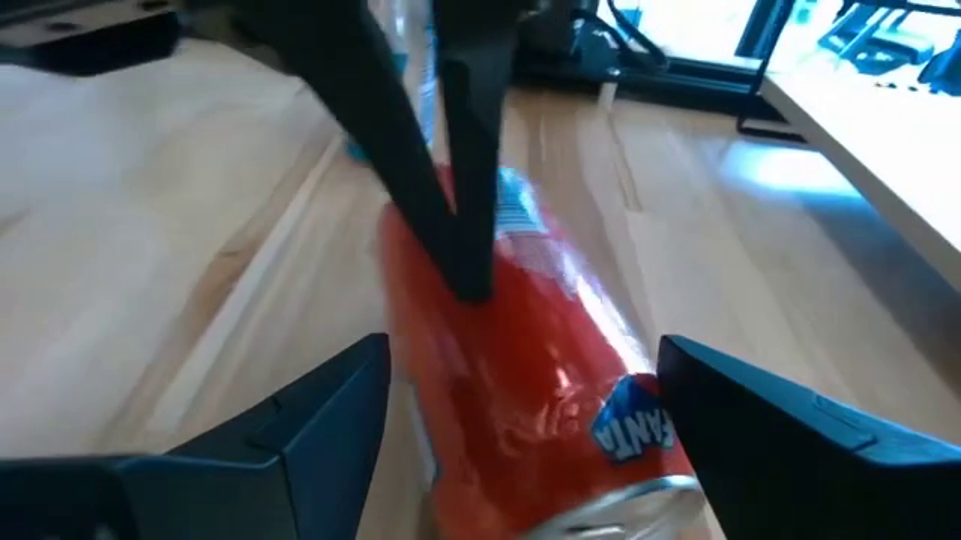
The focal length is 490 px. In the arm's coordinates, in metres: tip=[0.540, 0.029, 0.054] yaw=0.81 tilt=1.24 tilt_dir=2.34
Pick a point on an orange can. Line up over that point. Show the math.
Orange can: pixel (556, 458)
Where the gripper would land: (536, 353)
Offset right in the picture ~ 0.003 m
Offset up in the picture ~ -0.022 m
Picture right, in the arm's axes = (cos(yaw), sin(yaw)) = (cos(0.81), sin(0.81)) = (0.689, 0.724)
Picture up, in the arm's axes = (-sin(yaw), cos(yaw)) = (-0.724, 0.689)
Move = offset right * picture right + offset up * picture up = 0.003 * (0.689, 0.724) + (-0.022) * (-0.724, 0.689) = (0.018, -0.013) m
Target = tip + move = (0.540, 0.029) + (0.018, -0.013) = (0.558, 0.016) m
Distance to move = sqrt(0.018**2 + (-0.013)**2) = 0.022 m
Lined up before the move (within 0.02 m)? 0.022 >= 0.02, so no
